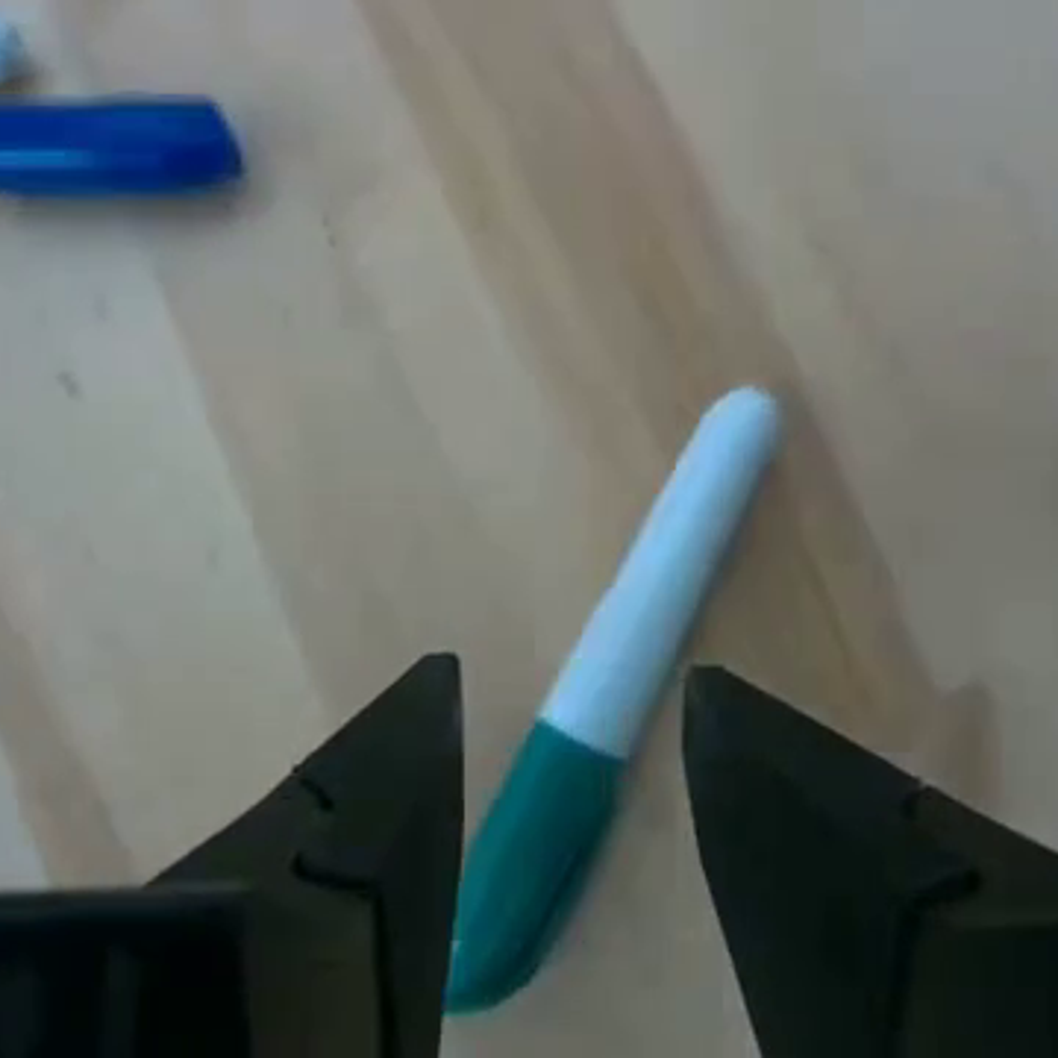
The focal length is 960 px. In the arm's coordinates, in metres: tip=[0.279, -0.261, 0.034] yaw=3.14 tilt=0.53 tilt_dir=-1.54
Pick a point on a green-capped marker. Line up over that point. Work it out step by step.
Green-capped marker: at (598, 706)
Spot straight below the gripper: (577, 705)
Gap right in the picture ≈ 0.002 m
Gap up in the picture ≈ 0.000 m
Picture right, in the arm's axes = (cos(yaw), sin(yaw)) = (cos(3.14), sin(3.14)) = (-1.000, 0.002)
Picture up, in the arm's axes = (-sin(yaw), cos(yaw)) = (-0.002, -1.000)
Move = gap right × picture right + gap up × picture up = 0.002 × (-1.000, 0.002) + 0.000 × (-0.002, -1.000) = (-0.002, 0.000) m
Goal = tip + move = (0.279, -0.261) + (-0.002, 0.000) = (0.277, -0.261) m
Length of the move = √((-0.002)² + 0.000²) = 0.002 m
Lined up before the move (within 0.02 m)? 0.002 < 0.02, so yes
